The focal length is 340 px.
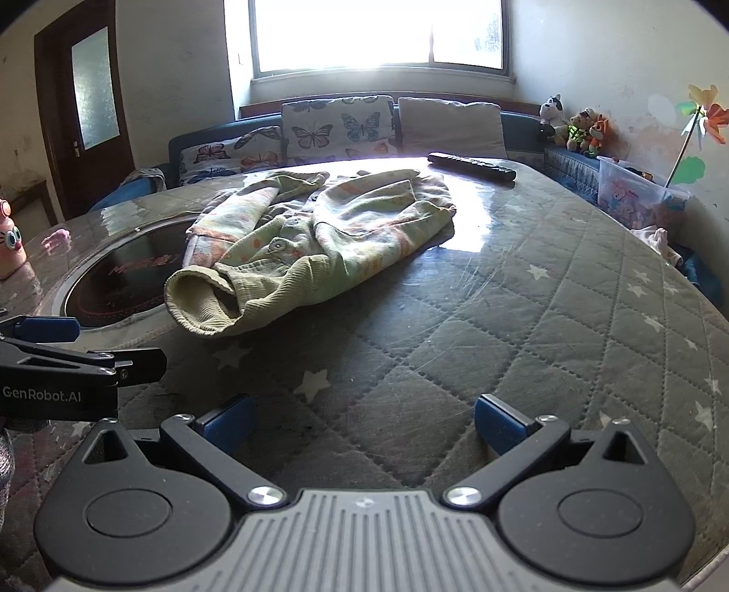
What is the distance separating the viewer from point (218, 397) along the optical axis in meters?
0.173

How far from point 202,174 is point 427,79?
183.1 cm

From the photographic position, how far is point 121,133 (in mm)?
1599

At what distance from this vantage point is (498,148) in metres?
1.641

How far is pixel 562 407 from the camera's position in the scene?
15.5cm

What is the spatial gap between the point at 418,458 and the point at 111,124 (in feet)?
9.698

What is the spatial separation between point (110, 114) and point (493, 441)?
9.817 feet

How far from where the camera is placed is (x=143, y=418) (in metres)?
0.159

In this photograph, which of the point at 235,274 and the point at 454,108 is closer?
the point at 235,274

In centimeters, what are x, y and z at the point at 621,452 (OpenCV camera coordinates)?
(6.8, 3.6, 6.5)

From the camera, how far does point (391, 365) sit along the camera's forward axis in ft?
0.619

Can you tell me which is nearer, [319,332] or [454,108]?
[319,332]

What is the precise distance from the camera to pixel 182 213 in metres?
0.440

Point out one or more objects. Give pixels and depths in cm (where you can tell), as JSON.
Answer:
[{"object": "plastic box", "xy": [638, 196], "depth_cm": 98.8}, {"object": "pink toy", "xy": [9, 246]}]

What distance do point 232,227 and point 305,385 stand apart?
0.188 m

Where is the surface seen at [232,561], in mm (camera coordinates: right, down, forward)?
(-19, 36, 38)

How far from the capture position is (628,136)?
1.170 metres
